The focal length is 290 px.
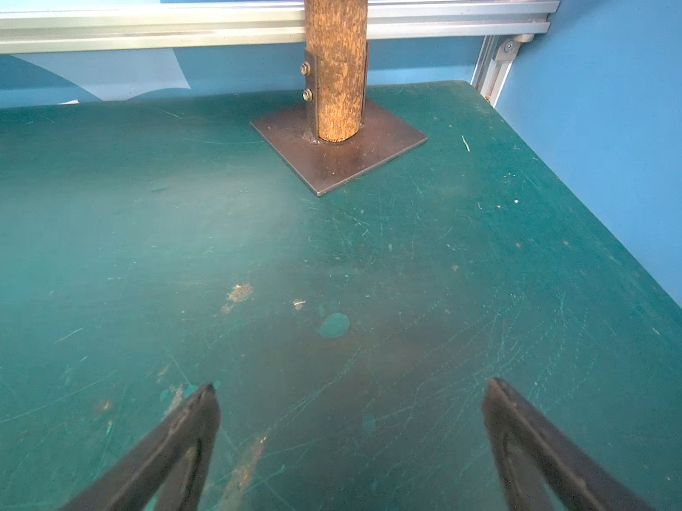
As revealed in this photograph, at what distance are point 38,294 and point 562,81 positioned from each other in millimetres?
528

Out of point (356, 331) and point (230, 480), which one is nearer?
point (230, 480)

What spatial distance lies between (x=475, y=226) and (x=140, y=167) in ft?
1.087

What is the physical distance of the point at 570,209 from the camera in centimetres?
26.4

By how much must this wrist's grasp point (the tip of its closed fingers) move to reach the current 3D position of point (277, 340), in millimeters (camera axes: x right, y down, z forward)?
(-43, 6, 92)

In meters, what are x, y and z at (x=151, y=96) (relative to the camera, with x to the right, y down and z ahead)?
(-0.249, -0.195, 0.369)

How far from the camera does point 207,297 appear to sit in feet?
0.679

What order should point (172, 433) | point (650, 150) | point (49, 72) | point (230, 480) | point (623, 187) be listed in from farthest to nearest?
point (49, 72)
point (623, 187)
point (650, 150)
point (230, 480)
point (172, 433)

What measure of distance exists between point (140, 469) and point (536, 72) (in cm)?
48.9

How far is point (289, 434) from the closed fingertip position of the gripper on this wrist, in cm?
8.2

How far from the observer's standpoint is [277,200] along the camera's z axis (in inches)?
10.44

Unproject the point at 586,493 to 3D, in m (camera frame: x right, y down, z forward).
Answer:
(0.049, 0.044, 0.059)

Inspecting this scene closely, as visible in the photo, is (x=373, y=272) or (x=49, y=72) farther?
(x=49, y=72)

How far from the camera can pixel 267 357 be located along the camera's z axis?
0.603 feet

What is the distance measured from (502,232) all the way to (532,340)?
0.301ft

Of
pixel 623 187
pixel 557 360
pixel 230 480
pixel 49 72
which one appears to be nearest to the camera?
pixel 230 480

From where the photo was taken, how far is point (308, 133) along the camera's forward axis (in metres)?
0.324

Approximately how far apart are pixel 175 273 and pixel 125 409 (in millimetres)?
86

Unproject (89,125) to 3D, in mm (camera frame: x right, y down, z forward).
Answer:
(-296, -143, 332)

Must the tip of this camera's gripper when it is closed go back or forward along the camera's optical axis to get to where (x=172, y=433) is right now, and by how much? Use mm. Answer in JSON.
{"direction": "back", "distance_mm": 21}

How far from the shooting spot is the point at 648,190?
24.9 centimetres

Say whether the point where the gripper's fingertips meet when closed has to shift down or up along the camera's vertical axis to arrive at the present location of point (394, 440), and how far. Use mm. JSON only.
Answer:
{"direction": "down", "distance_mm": 48}

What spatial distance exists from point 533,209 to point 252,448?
0.286 meters

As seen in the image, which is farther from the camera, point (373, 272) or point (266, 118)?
point (266, 118)

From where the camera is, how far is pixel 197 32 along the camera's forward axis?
29.2 centimetres

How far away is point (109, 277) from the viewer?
21.4 cm

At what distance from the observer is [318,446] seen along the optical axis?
0.518 ft
